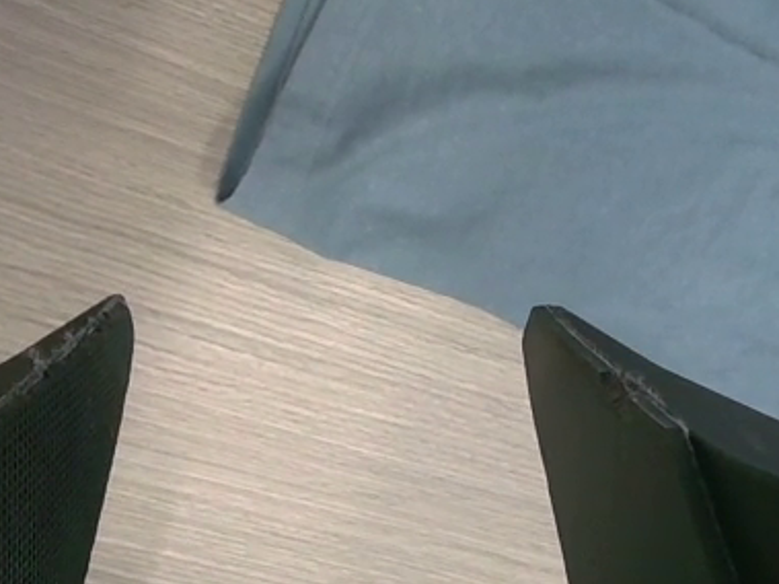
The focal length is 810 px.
Distance from the claw tips to the cloth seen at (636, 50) is estimated at 0.246 m.
